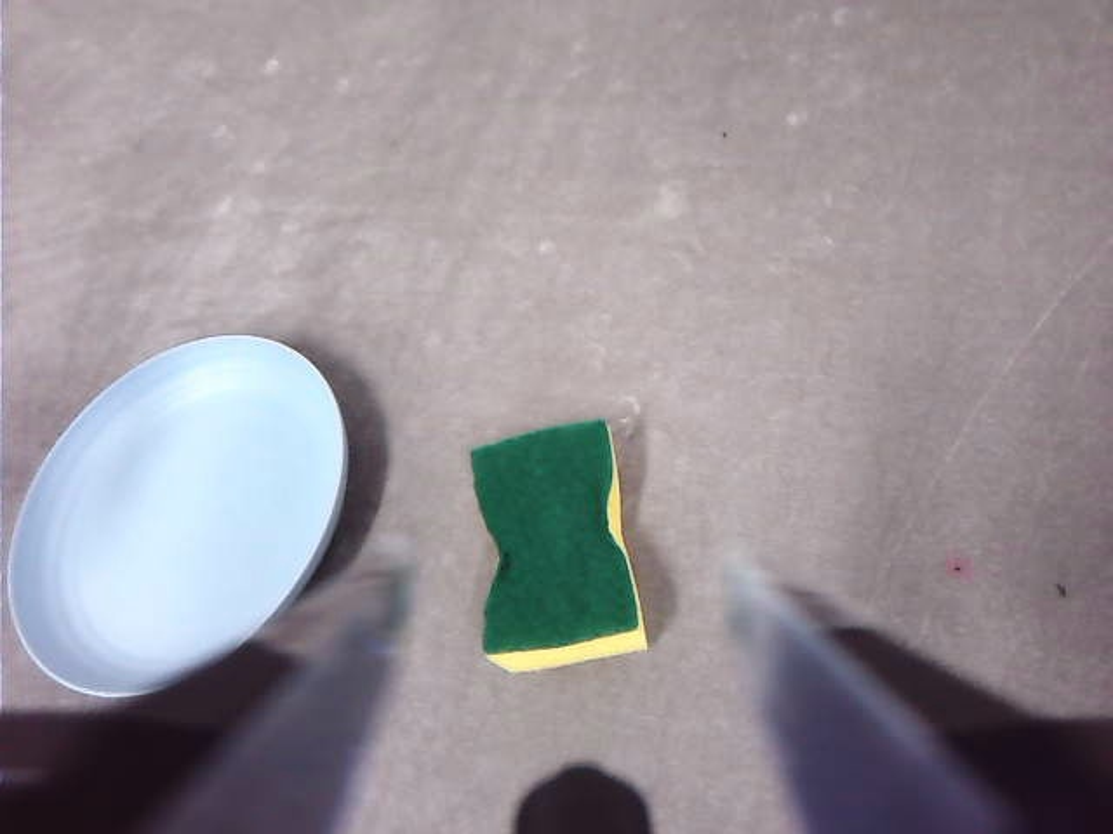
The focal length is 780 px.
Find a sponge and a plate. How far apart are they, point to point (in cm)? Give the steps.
Sponge: pixel (557, 541), depth ≈ 34.4 cm
Plate: pixel (173, 511), depth ≈ 44.2 cm
Gap across the image ≈ 21.7 cm
Depth gap = 44.2 - 34.4 = 9.8 cm
Straight-line distance = sqrt(gap across the image^2 + depth gap^2) = sqrt(21.7^2 + 9.8^2) = 23.8 cm
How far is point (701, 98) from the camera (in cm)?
48.3
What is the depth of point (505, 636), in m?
0.326
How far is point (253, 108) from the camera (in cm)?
60.8
